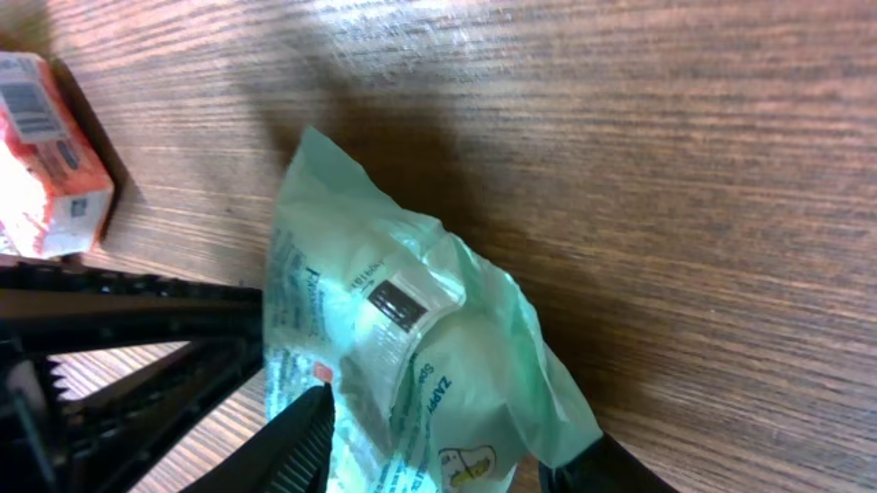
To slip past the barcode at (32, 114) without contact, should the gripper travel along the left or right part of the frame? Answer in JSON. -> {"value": "right"}
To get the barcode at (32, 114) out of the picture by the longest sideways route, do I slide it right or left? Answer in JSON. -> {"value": "right"}
